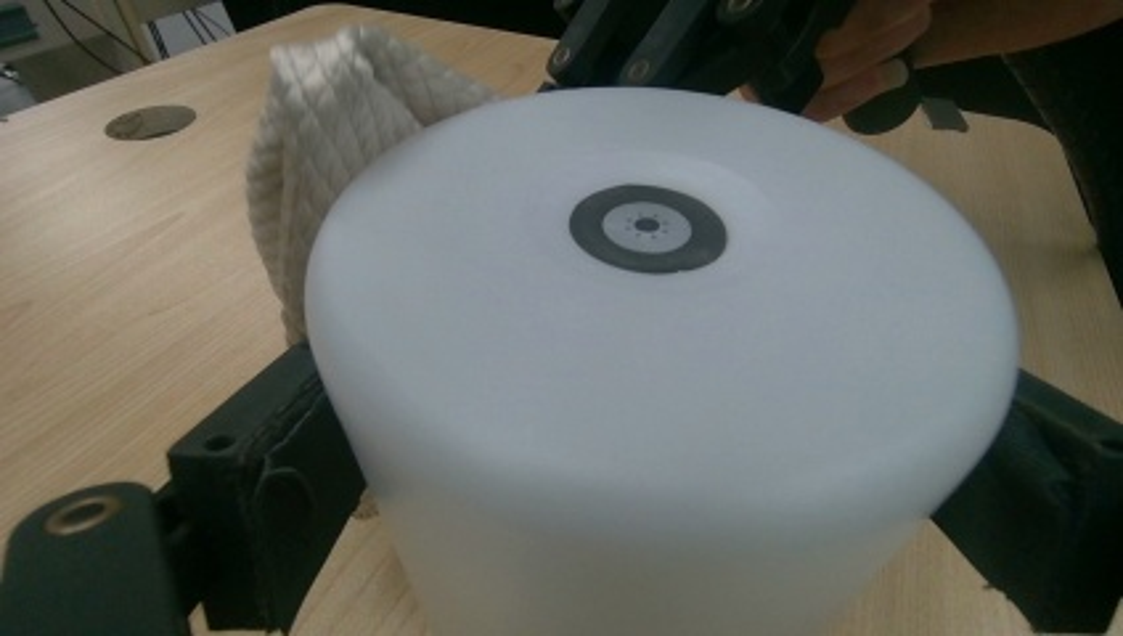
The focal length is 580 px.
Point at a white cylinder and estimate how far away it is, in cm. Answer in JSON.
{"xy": [660, 314], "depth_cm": 5.4}
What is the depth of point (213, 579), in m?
0.063
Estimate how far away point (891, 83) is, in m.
0.169
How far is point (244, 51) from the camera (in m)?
0.441
